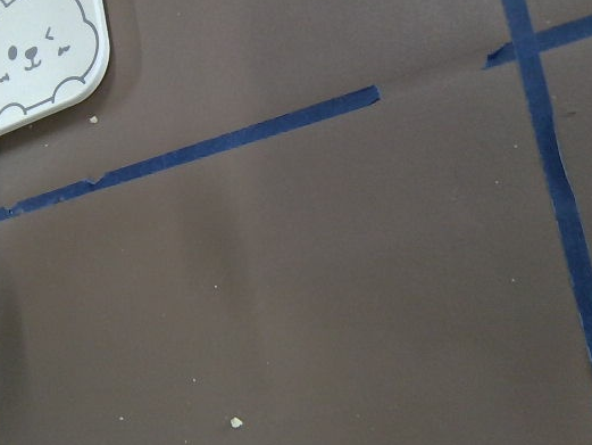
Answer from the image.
[request] Camera-to-spot at (427,228) range (cm)?
[reply] approximately 26.9 cm
[request] From where this photo was taken, how far away is the spot at (276,338) (cm)?
[reply] approximately 29.4 cm
[request] How far is the spot at (420,23) from where the picture was taken (cm)?
[reply] approximately 27.7 cm
[request] depth of the spot at (538,247)
(in cm)
[reply] approximately 25.1 cm
[request] What is the distance between the spot at (427,228) and the spot at (523,295), measured point to point (cm)?
[reply] approximately 5.4 cm
[request] Measure the straight-line distance from the spot at (538,247) to the spot at (413,194). (in cm)
[reply] approximately 6.4 cm
